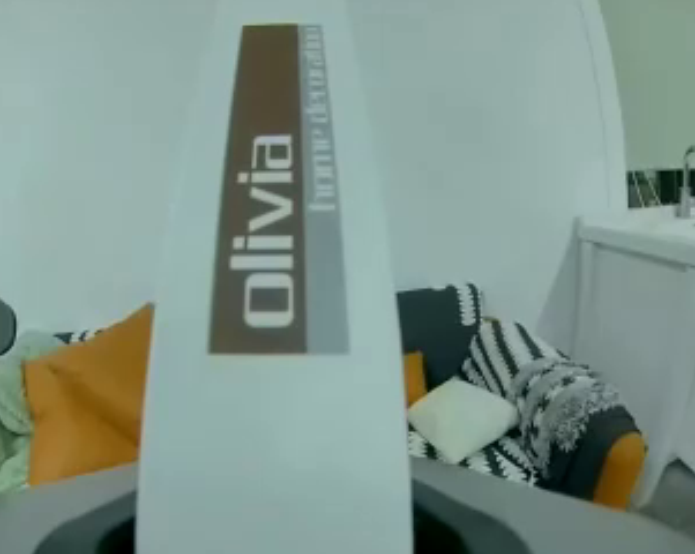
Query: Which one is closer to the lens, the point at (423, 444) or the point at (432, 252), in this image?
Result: point at (423, 444)
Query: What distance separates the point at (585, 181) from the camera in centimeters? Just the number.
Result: 106.4
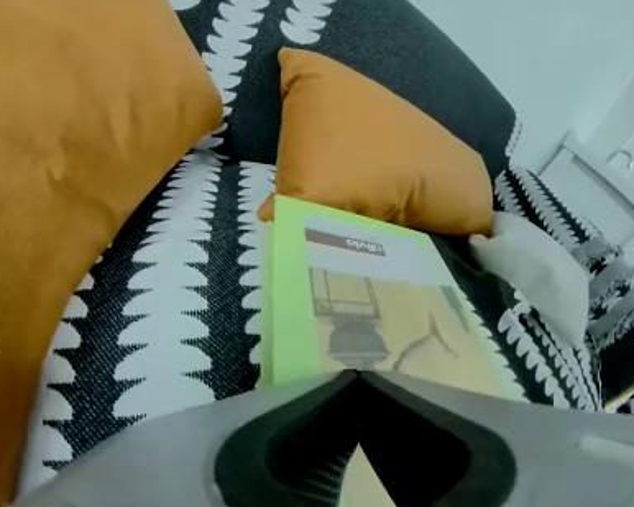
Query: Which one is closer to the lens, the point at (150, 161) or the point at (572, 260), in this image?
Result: point at (150, 161)
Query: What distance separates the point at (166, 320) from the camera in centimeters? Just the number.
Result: 12.6
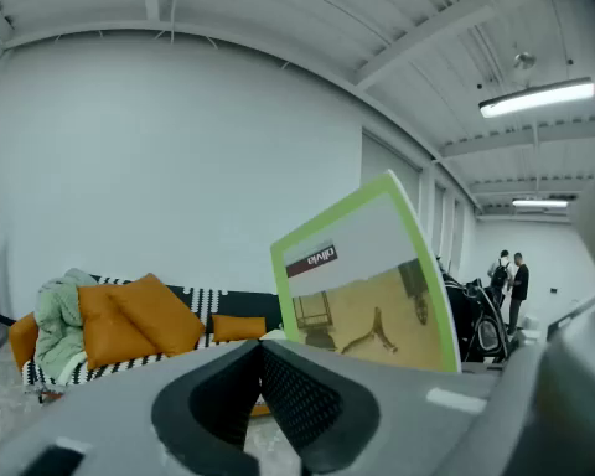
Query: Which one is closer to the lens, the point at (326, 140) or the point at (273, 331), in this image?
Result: point at (273, 331)
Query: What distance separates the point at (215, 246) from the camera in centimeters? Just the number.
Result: 122.3
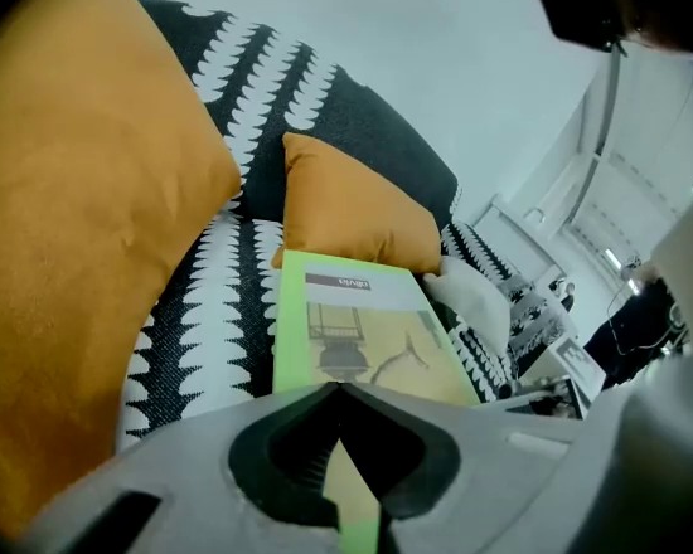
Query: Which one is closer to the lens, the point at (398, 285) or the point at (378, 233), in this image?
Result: point at (398, 285)
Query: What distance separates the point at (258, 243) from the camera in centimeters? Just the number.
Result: 22.7
